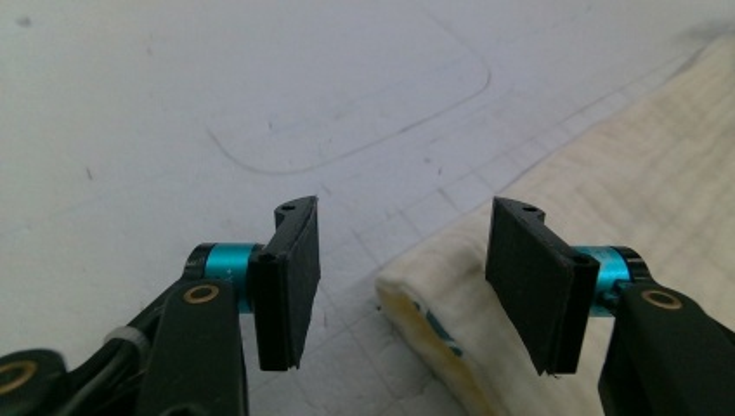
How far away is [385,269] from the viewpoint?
0.122 meters

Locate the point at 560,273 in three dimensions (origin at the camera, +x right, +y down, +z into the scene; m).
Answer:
(0.036, 0.012, 0.070)

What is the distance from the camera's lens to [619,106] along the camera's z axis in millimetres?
195

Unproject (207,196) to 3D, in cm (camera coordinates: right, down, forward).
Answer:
(-5.6, -0.4, 13.1)

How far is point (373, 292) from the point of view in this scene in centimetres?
12.0

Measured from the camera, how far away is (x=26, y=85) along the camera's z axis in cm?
14.9

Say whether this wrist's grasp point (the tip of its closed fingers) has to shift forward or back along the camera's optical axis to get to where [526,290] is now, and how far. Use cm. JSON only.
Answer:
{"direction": "back", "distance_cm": 3.1}

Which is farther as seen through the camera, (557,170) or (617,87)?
(617,87)

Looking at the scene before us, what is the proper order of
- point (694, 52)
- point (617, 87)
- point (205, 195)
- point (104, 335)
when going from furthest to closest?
1. point (694, 52)
2. point (617, 87)
3. point (205, 195)
4. point (104, 335)

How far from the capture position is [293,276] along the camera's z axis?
7.3 cm

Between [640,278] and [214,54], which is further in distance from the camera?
[214,54]

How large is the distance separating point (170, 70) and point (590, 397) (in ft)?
0.634

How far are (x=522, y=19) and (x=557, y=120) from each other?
0.300 ft

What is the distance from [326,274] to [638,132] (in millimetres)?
171

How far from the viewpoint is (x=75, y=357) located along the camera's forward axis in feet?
0.323

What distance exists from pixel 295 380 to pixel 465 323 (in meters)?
0.049

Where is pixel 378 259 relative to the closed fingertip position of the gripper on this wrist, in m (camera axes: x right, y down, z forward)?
(-0.006, 0.010, 0.013)

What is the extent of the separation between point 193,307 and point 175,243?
6.7 cm

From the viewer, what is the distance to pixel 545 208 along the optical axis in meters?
0.142

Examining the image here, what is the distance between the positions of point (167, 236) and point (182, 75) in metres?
0.082

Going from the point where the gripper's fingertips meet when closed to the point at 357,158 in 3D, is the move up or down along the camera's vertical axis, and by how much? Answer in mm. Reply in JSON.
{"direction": "up", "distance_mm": 27}

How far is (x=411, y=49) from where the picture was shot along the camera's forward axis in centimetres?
19.9

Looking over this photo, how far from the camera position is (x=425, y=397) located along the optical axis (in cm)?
10.5

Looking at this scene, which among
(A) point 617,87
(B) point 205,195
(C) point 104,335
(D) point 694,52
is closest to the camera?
(C) point 104,335

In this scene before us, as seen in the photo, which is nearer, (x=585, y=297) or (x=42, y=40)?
(x=585, y=297)

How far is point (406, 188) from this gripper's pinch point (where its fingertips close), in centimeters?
3.6

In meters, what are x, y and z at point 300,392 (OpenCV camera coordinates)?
(-0.018, 0.050, 0.101)
